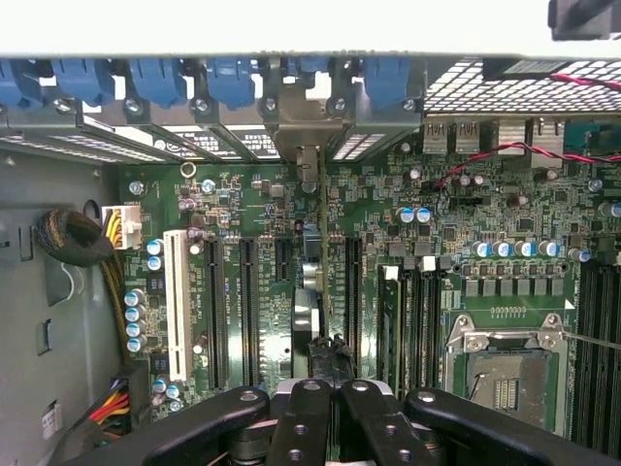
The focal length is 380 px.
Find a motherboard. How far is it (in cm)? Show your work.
Location: (442, 271)
Opposite edges: (125, 269), (580, 289)
Size in the image = sqrt((580 - 125)^2 + (289 - 269)^2) = 455 px
True size ≈ 27.4 cm
Depth = focal length * true size / size in the image = 380 * 27.4 / 455 = 22.9 cm
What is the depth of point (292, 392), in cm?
10.6
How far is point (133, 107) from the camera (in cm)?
11.1
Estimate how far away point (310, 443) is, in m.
0.078
